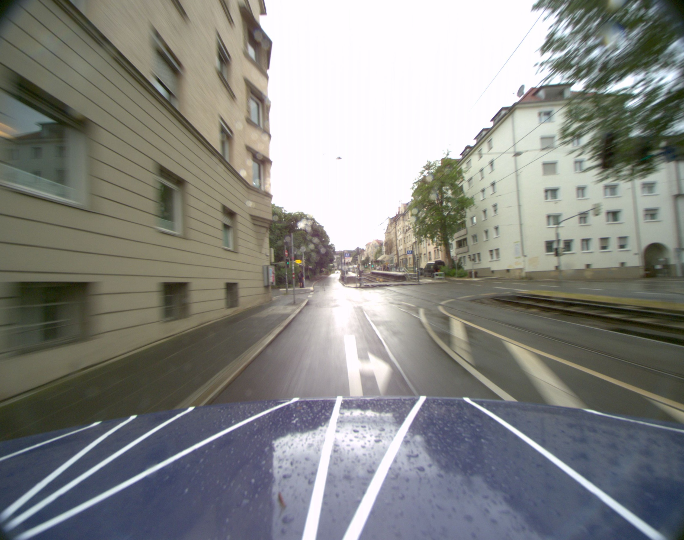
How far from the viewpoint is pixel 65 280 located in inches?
143

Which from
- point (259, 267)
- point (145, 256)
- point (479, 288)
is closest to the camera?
point (145, 256)

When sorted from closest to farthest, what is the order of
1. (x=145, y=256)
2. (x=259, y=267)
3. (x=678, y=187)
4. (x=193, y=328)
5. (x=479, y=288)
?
1. (x=145, y=256)
2. (x=193, y=328)
3. (x=259, y=267)
4. (x=479, y=288)
5. (x=678, y=187)

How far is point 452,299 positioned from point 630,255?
27.4 m

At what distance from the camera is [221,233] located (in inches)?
335

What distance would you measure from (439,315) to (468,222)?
34.2 metres

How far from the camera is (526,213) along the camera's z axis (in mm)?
25718

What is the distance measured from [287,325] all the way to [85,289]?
4.53m

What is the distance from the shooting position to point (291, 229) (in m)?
51.7

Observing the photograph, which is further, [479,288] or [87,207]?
[479,288]

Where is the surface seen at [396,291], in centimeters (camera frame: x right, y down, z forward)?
(384, 157, 1758)

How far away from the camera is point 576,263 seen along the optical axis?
2538 cm

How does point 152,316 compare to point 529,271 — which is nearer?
point 152,316

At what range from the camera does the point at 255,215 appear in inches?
445

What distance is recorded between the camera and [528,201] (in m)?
25.7

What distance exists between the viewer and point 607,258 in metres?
25.3

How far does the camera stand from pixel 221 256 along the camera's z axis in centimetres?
826

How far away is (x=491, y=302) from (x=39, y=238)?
513 inches

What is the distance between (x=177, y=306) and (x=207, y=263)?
161 cm

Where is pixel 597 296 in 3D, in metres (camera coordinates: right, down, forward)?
(11.69, 1.20, 11.39)

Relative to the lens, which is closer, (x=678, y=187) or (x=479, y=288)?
(x=479, y=288)

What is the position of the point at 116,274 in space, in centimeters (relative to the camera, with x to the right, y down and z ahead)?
(-414, 8, 449)

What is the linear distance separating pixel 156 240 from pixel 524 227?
31206 millimetres
